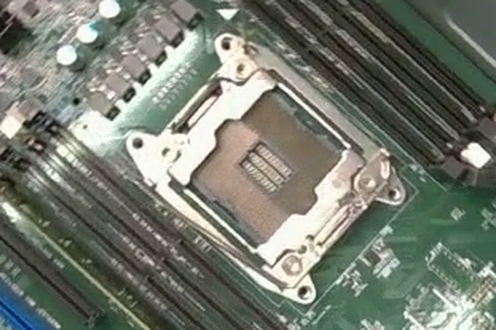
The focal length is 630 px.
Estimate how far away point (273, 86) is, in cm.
26.2
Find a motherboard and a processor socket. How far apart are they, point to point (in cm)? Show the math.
Motherboard: pixel (193, 200), depth ~ 26.7 cm
Processor socket: pixel (257, 161), depth ~ 26.6 cm
Offset across the image ~ 3.1 cm
Depth offset = 26.7 - 26.6 = 0.1 cm
Total distance = sqrt(offset across the image**2 + depth offset**2) = sqrt(3.1**2 + 0.1**2) = 3.1 cm
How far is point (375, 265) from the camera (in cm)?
26.7
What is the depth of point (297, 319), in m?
0.27
